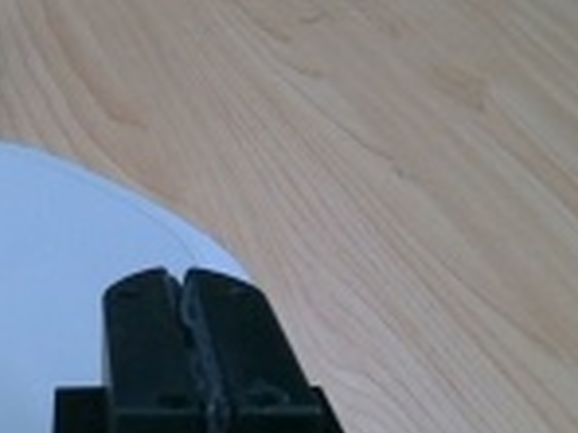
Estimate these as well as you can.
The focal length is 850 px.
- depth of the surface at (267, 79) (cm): 42.0
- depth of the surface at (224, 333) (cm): 9.5
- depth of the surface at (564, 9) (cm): 51.8
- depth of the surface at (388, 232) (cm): 35.5
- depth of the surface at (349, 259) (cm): 33.9
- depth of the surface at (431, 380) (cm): 30.3
